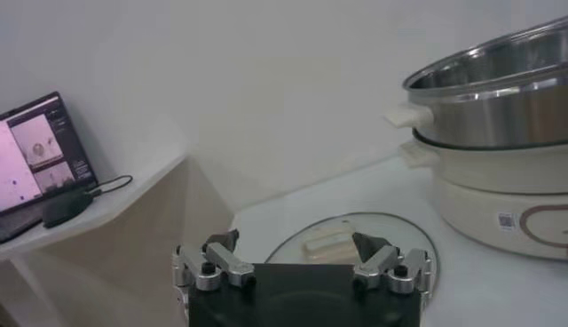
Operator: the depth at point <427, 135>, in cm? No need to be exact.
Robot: 38
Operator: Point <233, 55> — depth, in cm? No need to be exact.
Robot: 69
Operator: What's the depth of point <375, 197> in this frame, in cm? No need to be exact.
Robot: 59
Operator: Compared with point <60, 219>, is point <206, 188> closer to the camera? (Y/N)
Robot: N
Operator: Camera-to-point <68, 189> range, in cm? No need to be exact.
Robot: 78
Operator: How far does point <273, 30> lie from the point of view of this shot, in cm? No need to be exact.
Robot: 66
